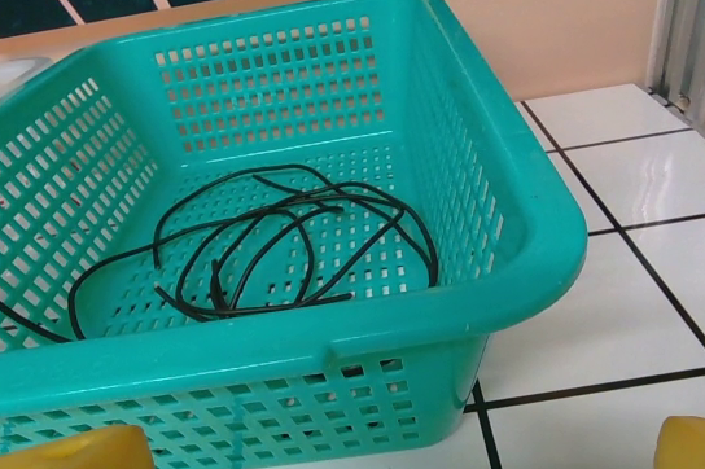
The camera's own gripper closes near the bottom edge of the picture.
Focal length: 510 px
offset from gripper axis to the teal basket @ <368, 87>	left 0.02 m, up 0.02 m
